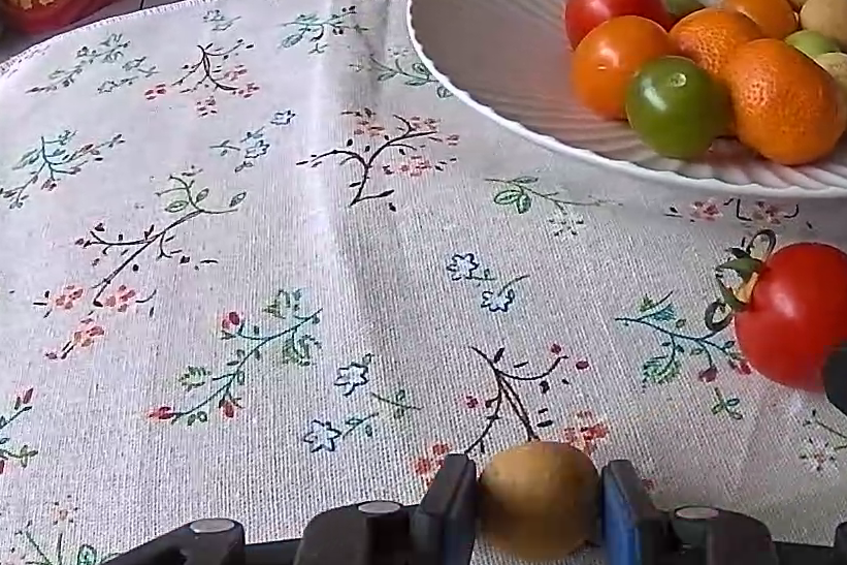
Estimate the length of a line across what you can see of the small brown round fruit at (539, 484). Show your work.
Physical size ~ 2.3 cm
Edge pixels: (539, 441), (539, 561)
Apparent size = 561 - 441 = 120 px
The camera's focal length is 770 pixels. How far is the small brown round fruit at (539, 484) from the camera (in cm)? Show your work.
Distance from the camera = focal length * physical size / apparent size = 770 * 2.3 / 120 = 14.8 cm
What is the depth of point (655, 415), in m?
0.179
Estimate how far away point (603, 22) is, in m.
0.215
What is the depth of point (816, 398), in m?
0.181
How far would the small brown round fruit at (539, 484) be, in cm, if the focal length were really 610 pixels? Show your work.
Distance from the camera = focal length * physical size / apparent size = 610 * 2.3 / 120 = 11.7 cm
